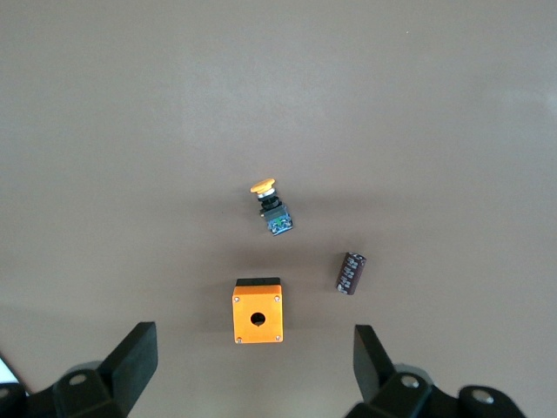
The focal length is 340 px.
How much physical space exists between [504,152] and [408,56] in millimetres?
213

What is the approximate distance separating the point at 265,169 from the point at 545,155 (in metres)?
0.44

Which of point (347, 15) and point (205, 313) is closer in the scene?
point (347, 15)

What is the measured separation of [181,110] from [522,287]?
626mm

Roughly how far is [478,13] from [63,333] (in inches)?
32.11

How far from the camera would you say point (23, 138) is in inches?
19.52

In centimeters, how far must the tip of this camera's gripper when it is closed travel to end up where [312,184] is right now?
37.6

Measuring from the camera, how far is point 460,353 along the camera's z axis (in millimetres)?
588

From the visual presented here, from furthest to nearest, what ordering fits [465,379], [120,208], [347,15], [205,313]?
[465,379] > [205,313] > [120,208] > [347,15]

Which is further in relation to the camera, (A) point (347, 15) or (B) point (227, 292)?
(B) point (227, 292)

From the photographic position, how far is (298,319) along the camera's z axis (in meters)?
0.57

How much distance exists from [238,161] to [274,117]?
0.09 meters

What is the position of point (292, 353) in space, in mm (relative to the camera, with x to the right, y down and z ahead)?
(21, 246, 578)

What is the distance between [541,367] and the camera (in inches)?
23.55

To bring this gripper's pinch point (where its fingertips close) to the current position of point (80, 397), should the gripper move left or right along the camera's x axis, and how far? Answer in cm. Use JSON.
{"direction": "left", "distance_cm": 4.8}

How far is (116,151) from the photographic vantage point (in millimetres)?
503

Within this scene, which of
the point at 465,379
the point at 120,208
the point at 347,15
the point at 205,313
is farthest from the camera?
the point at 465,379

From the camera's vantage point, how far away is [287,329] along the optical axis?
569mm

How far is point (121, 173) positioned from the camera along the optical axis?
510 mm

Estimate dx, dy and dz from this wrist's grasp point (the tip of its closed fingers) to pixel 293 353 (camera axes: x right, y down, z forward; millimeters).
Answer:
(33, 188, 415)

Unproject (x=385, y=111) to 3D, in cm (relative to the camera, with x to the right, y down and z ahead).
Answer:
(15.7, -14.7, 50.2)

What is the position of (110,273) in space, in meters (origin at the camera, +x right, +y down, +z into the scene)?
(-0.274, 0.103, 0.541)

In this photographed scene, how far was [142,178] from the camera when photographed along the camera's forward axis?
51.2 cm

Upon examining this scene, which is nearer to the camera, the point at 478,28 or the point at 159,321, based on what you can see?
the point at 478,28

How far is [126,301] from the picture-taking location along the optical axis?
55.1 centimetres

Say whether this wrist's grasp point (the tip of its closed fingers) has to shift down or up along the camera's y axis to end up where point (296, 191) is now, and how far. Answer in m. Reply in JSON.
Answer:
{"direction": "up", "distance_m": 0.089}

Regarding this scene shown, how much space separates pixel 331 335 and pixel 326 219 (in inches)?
8.01
